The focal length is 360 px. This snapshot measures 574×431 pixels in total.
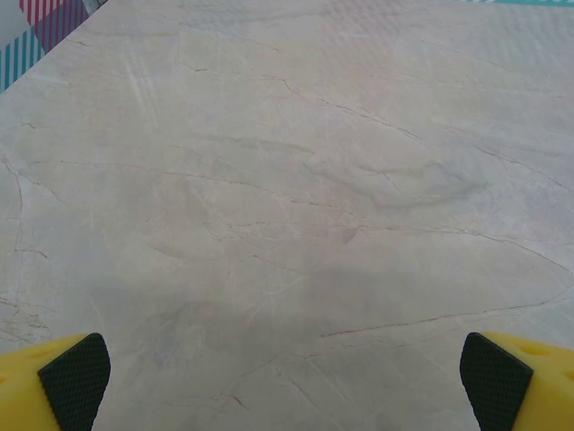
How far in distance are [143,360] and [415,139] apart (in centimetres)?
19.0

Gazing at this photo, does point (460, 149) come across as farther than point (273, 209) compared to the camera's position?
Yes

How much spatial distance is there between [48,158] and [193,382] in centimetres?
16.7

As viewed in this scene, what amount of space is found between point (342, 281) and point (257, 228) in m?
0.050

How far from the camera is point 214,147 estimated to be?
0.221 metres

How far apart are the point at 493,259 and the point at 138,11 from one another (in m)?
0.363

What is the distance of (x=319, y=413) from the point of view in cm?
13.2

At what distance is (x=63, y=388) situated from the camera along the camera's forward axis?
7.5 cm

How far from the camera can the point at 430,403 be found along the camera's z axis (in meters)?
0.134

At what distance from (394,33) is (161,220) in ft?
0.828

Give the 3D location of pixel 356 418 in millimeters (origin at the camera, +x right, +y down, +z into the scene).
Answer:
(25, 74, 131)

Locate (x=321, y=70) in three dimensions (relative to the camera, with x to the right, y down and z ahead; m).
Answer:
(0.026, -0.109, 0.273)

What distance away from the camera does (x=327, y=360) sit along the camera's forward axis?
0.471 feet

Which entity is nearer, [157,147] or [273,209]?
[273,209]

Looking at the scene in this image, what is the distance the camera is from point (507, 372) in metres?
0.076

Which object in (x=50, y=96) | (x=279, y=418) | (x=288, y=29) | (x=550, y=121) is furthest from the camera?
(x=288, y=29)

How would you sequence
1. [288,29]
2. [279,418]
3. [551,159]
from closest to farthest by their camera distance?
[279,418] < [551,159] < [288,29]

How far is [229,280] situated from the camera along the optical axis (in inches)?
6.52

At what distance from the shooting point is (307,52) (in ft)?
0.954

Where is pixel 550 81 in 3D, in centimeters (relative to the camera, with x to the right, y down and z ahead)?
(19.0, -9.6, 26.2)

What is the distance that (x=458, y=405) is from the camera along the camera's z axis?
13.3cm

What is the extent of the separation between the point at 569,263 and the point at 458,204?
55 mm

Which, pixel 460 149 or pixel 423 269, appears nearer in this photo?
pixel 423 269
